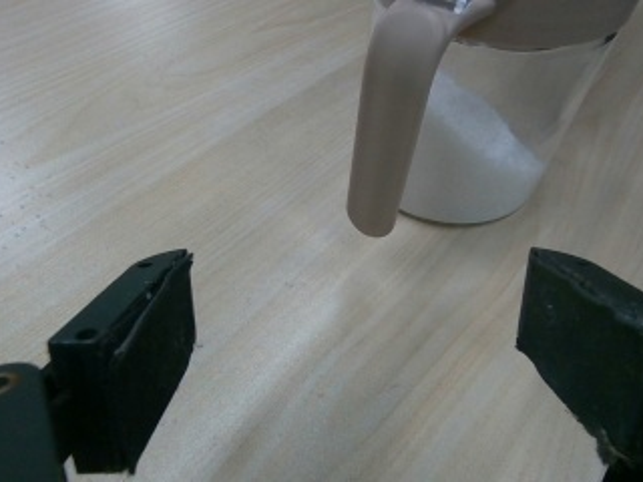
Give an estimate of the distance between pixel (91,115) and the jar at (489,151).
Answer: 19.1 cm.
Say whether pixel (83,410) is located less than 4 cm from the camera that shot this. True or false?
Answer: False.
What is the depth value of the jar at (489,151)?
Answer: 15.3 cm.
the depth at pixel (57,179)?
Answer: 19.1 cm.
